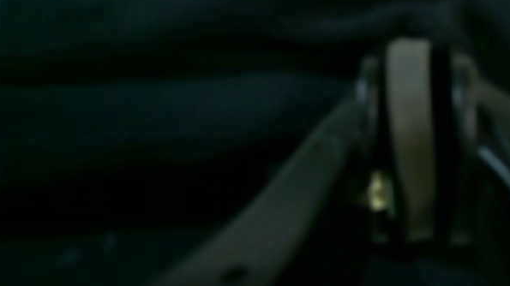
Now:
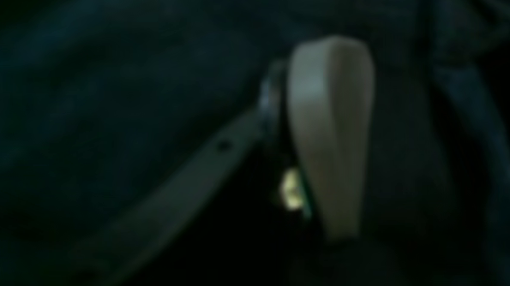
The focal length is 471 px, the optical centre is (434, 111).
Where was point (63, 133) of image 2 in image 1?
[158, 160]
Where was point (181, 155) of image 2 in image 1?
[251, 192]
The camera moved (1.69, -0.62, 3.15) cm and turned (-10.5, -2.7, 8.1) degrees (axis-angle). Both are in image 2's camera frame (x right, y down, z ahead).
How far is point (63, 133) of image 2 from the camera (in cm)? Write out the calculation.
Match in image 1: (158, 160)
Lens distortion: small
Corrected for the turn = (158, 160) rotated by (10.5, 2.7, -8.1) degrees = (193, 109)
Shift in x = 193 - 63 = 130 px
Pixels from centre = 193 - 434 = -241 px
Depth = (focal length · move right - pixels from centre · move ahead) / shift = (471 · 1.69 - (-241) · 3.15) / 130 = (795.99 - (-759.15)) / 130 = 1555.14 / 130 = 12.0 cm
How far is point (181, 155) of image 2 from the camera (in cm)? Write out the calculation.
Match in image 1: (251, 192)
Lens distortion: small
Corrected for the turn = (251, 192) rotated by (10.5, 2.7, -8.1) degrees = (286, 127)
Shift in x = 286 - 181 = 105 px
Pixels from centre = 286 - 434 = -148 px
Depth = (focal length · move right - pixels from centre · move ahead) / shift = (471 · 1.69 - (-148) · 3.15) / 105 = (795.99 - (-466.2)) / 105 = 1262.19 / 105 = 12.0 cm
